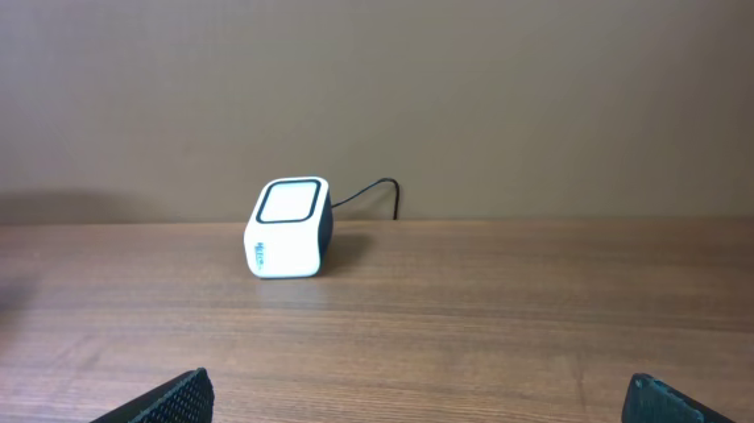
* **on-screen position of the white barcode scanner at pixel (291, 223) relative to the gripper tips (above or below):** Above.
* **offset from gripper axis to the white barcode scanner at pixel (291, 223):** Left by 0.149 m, down by 0.122 m.
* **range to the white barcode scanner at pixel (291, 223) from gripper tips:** 0.431 m.
